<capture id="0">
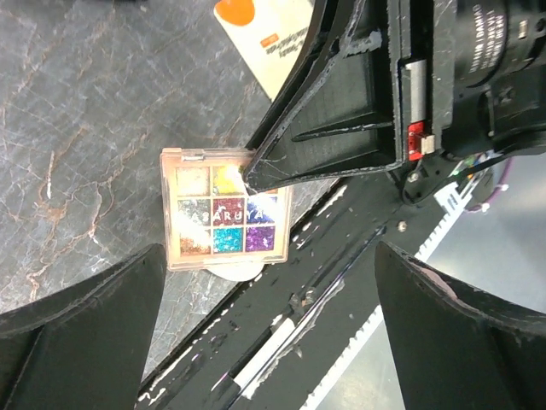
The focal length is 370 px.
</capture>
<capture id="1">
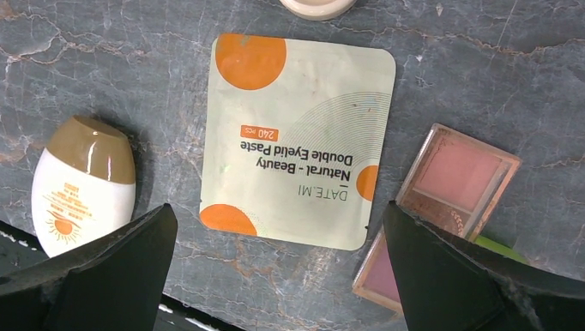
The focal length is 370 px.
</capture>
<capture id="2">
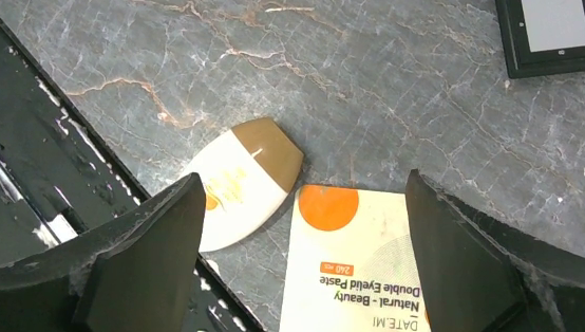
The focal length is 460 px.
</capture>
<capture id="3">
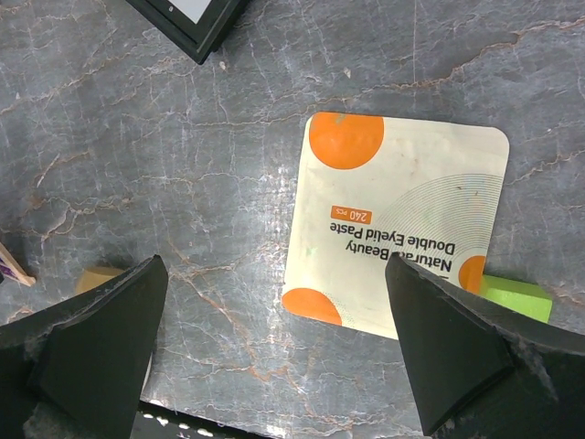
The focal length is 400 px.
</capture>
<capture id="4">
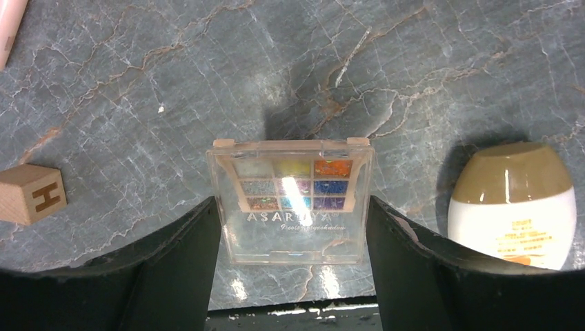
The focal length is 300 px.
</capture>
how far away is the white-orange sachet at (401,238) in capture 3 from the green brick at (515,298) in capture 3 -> The estimated distance from the white-orange sachet at (401,238) in capture 3 to the green brick at (515,298) in capture 3 is 0.057 m.
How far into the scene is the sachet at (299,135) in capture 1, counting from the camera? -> Measured from the camera, the sachet at (299,135) in capture 1 is 0.205 m away.
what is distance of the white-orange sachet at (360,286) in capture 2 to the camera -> The distance between the lens and the white-orange sachet at (360,286) in capture 2 is 0.292 m.
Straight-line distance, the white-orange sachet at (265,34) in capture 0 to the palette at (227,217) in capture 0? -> The Euclidean distance from the white-orange sachet at (265,34) in capture 0 to the palette at (227,217) in capture 0 measures 0.218 m.
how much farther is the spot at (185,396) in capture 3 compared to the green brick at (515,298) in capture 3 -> Taking the green brick at (515,298) in capture 3 as the reference, the spot at (185,396) in capture 3 is farther away by 0.092 m.
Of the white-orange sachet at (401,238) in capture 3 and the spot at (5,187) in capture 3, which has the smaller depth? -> Checking the white-orange sachet at (401,238) in capture 3 against the spot at (5,187) in capture 3, the one with less depth is the white-orange sachet at (401,238) in capture 3.
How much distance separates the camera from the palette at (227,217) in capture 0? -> From the lens, the palette at (227,217) in capture 0 is about 0.209 m away.
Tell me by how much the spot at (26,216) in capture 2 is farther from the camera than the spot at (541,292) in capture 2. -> Seen from the camera, the spot at (26,216) in capture 2 lies further off than the spot at (541,292) in capture 2 by about 0.264 m.
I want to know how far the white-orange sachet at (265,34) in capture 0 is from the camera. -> The picture puts the white-orange sachet at (265,34) in capture 0 at a depth of 0.347 m.
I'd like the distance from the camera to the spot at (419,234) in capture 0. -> As far as I can tell, the spot at (419,234) in capture 0 is 0.401 m from the camera.
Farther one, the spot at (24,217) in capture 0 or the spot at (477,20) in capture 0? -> Seen from the camera, of the spot at (24,217) in capture 0 and the spot at (477,20) in capture 0 the further one is the spot at (24,217) in capture 0.
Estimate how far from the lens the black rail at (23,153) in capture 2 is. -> The black rail at (23,153) in capture 2 has a depth from the camera of 0.334 m.
